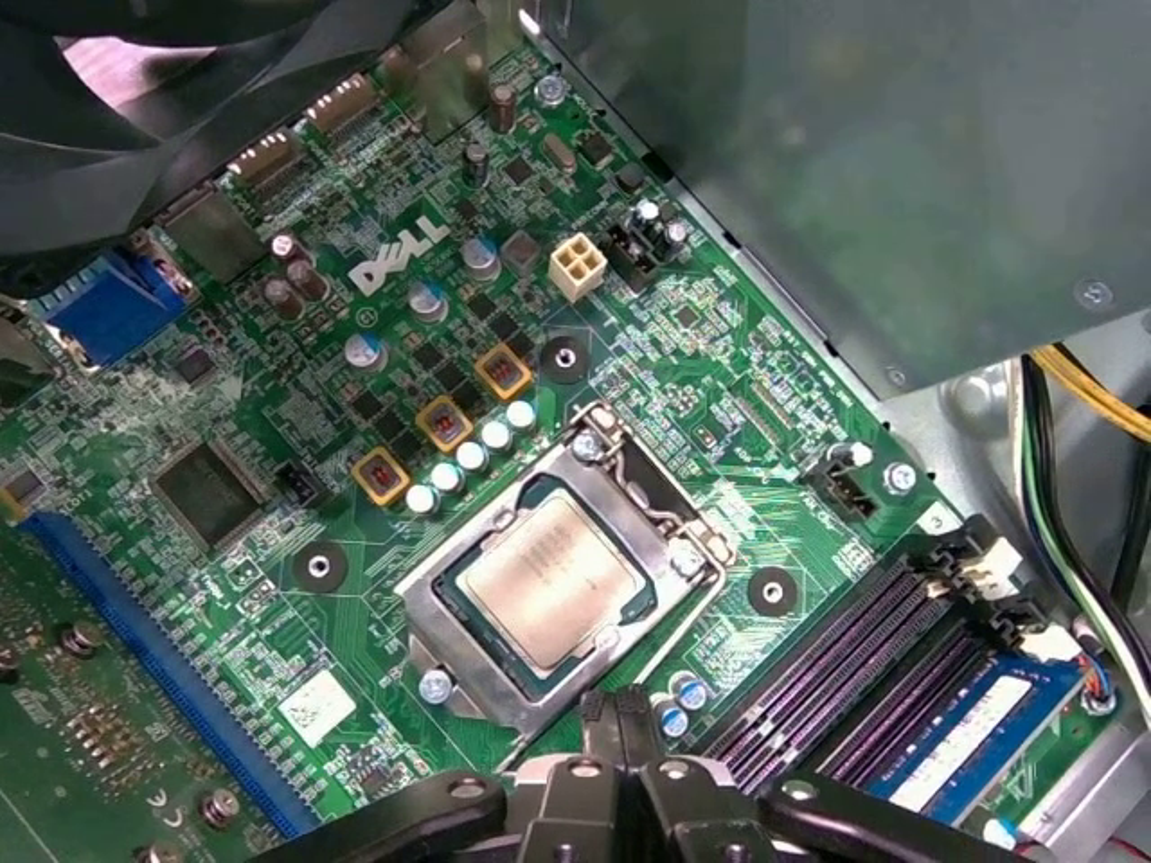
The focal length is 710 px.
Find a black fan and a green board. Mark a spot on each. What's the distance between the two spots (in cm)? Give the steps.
Black fan: pixel (90, 166), depth ≈ 11.0 cm
Green board: pixel (709, 373), depth ≈ 17.7 cm
Difference in the image plane ≈ 11.2 cm
Depth difference = 17.7 − 11.0 = 6.7 cm
Straight-line distance = √(difference in the image plane² + depth difference²) = √(11.2² + 6.7²) = 13.1 cm
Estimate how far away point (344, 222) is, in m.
0.17
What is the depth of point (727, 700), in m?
0.17
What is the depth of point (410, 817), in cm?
9.4
